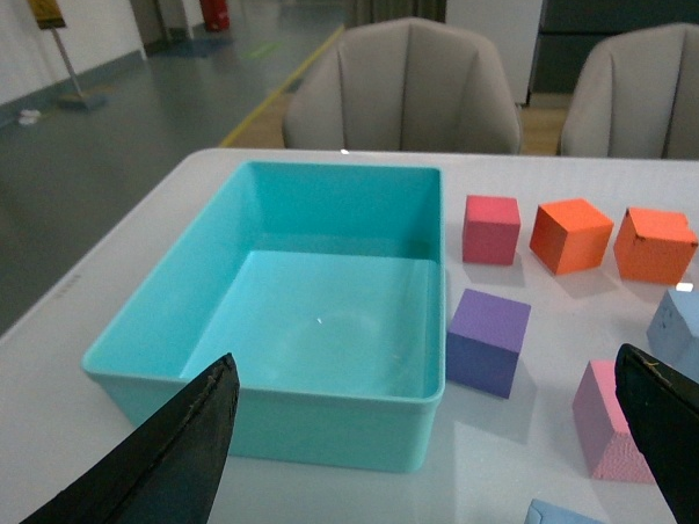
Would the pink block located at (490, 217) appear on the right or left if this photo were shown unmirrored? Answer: right
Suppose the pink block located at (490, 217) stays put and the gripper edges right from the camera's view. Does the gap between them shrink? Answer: yes
